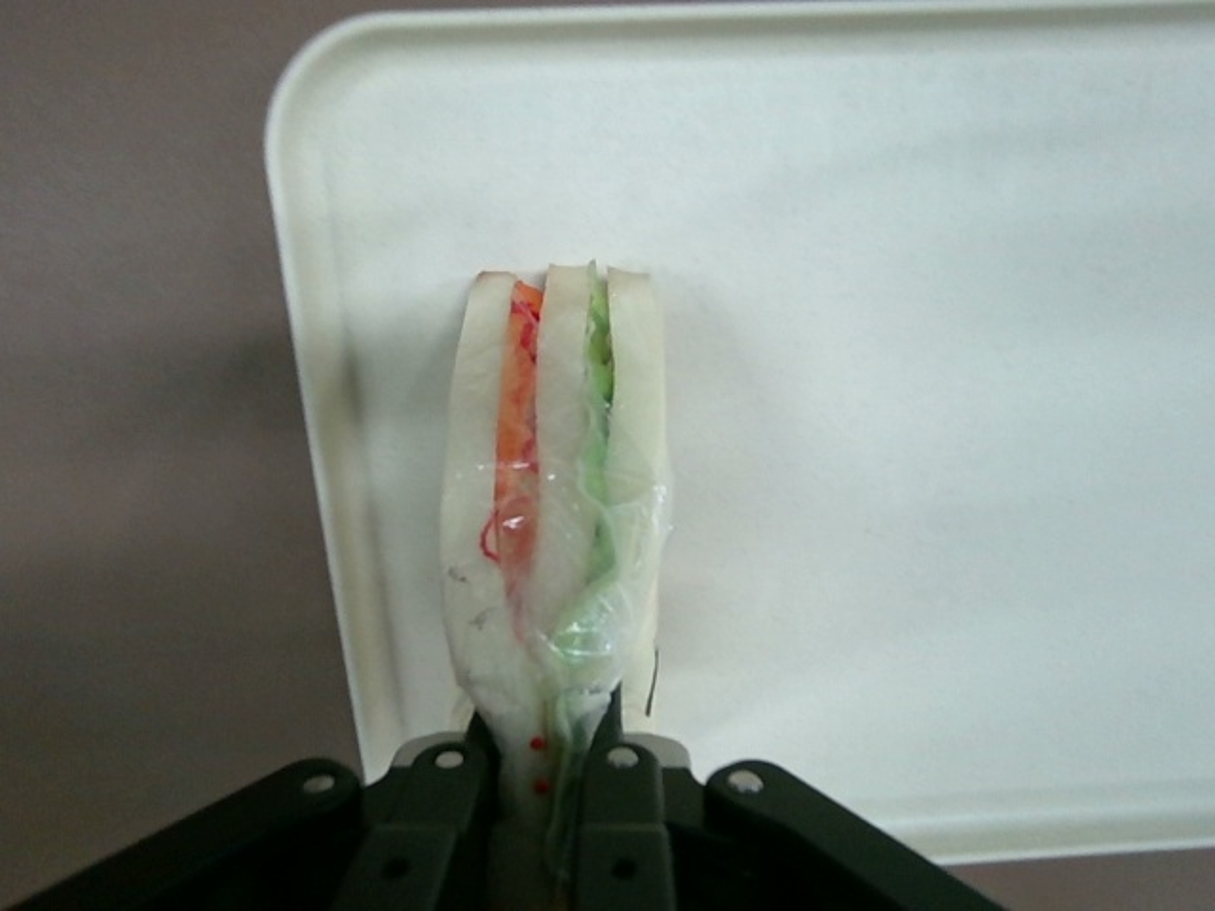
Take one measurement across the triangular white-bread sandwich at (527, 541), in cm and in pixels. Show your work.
Physical span ≈ 4.0 cm
Edge pixels: (441, 541), (663, 541)
Apparent span = 663 - 441 = 222 px
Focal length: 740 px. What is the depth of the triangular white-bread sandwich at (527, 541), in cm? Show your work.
Distance = focal length * physical span / apparent span = 740 * 4.0 / 222 = 13.3 cm
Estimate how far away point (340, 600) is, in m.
0.226
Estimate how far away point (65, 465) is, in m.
0.211
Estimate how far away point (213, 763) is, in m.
0.242
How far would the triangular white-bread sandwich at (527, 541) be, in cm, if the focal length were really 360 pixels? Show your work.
Distance = focal length * physical span / apparent span = 360 * 4.0 / 222 = 6.5 cm
